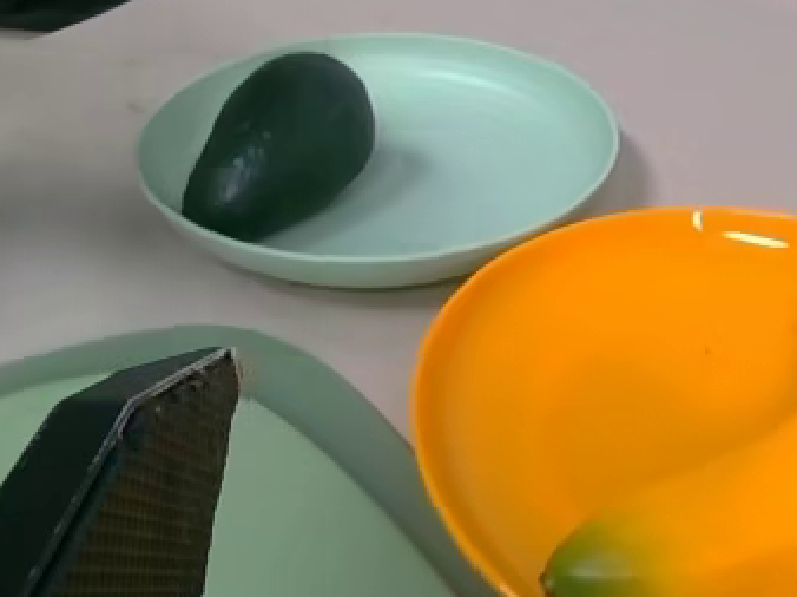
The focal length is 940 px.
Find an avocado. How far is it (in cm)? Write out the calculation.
Location: (295, 130)
Edges: (217, 117), (350, 183)
Apparent span = √((350 - 217)² + (183 - 117)²) = 148 px
True span ≈ 5.6 cm
Distance = focal length × true span / apparent span = 940 × 5.6 / 148 = 35.6 cm
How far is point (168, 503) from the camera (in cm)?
8.0
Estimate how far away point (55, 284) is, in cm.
31.7
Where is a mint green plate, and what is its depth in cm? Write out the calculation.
Location: (493, 142)
Edges: (137, 161), (614, 161)
Apparent span = 614 - 137 = 477 px
True span ≈ 18.4 cm
Distance = focal length × true span / apparent span = 940 × 18.4 / 477 = 36.3 cm
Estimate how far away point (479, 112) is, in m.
0.42
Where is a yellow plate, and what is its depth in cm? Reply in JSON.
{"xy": [609, 355], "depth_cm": 28.1}
